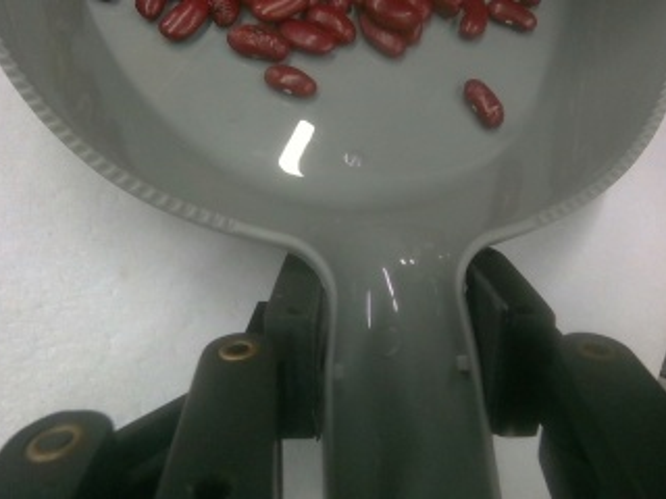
1. How much distance separates the camera from pixel column 152, row 327?
0.110 m.
2. How much distance separates the camera from pixel column 506, row 287?
0.078 m.
3. How much distance separates the camera from pixel column 263, row 42?
0.119 m.
4. How much distance separates the camera from pixel column 533, row 377?
0.071 m.
